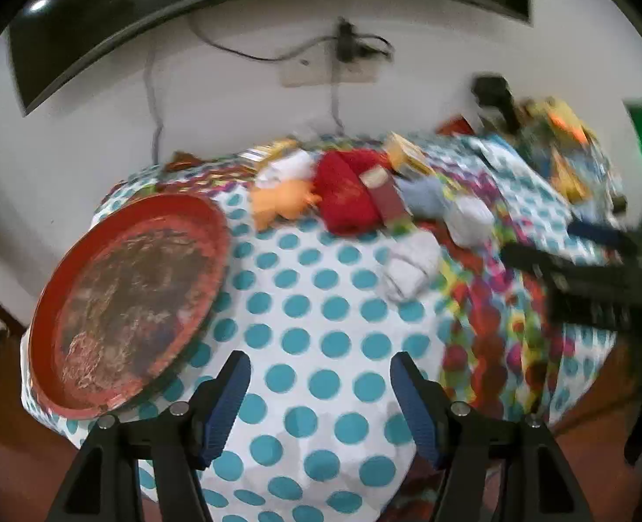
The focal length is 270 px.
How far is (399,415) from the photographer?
0.532 feet

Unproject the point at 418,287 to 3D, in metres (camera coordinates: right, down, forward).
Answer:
(0.083, 0.022, 0.218)

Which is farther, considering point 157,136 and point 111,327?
point 157,136

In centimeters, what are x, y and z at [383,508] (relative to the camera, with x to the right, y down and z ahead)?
(4.2, 16.2, 11.7)

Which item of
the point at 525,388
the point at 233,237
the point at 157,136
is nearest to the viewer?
the point at 525,388

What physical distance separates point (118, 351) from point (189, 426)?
0.227 m

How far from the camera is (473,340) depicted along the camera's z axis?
195 mm

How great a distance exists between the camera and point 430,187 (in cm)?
27.7

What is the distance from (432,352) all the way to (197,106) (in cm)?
52.5

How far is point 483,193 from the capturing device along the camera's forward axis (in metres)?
0.334

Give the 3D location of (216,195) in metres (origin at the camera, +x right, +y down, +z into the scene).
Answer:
(-0.158, -0.102, 0.378)

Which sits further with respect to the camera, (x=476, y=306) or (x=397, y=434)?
(x=476, y=306)

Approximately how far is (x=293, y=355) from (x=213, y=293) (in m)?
0.082

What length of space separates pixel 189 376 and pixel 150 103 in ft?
1.608

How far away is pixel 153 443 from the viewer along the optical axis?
0.051 metres

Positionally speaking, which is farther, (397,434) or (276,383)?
(276,383)

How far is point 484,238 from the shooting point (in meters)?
0.253

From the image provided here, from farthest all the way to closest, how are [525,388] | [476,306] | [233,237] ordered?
[233,237], [476,306], [525,388]

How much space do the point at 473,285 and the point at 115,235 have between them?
1.620 ft

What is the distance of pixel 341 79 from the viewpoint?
1.312 ft

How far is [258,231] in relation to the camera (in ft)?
1.001

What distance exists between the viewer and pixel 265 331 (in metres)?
0.221

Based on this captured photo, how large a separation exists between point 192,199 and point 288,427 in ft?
0.961
